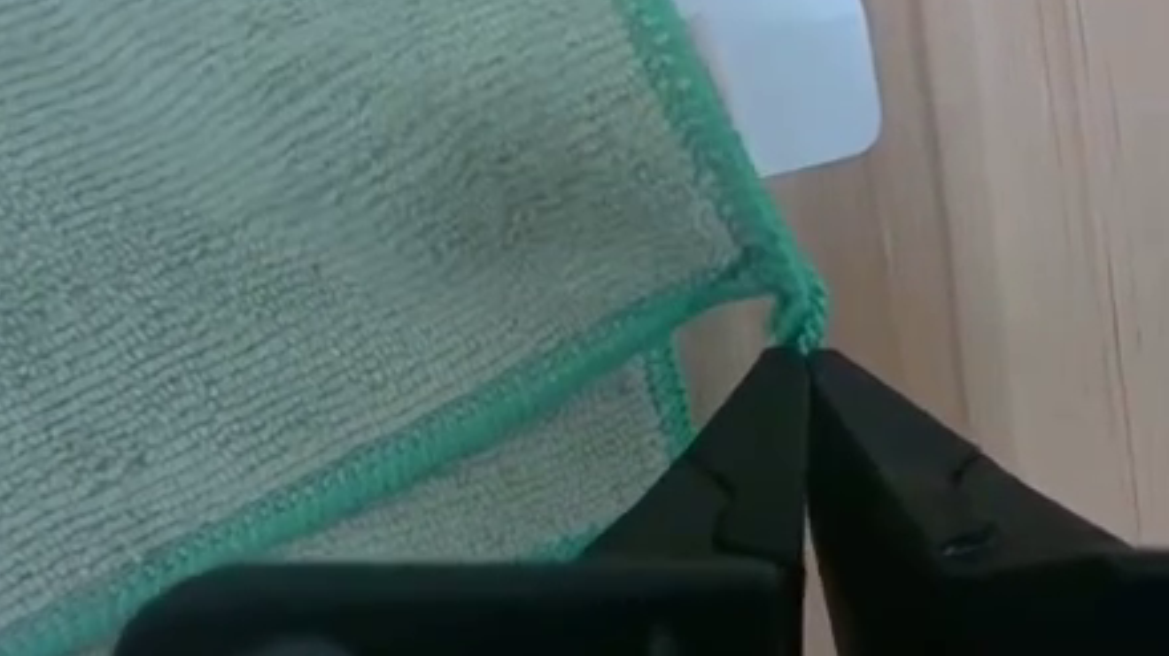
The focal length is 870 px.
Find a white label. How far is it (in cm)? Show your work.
Location: (779, 54)
Endpoints: (712, 71), (866, 29)
Apparent span = sqrt((866 - 712)^2 + (71 - 29)^2) = 160 px
Real span ≈ 2.6 cm
Depth = focal length * real span / apparent span = 870 * 2.6 / 160 = 14.1 cm
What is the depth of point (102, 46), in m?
0.108
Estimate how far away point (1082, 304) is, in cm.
14.8
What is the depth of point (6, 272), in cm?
10.6
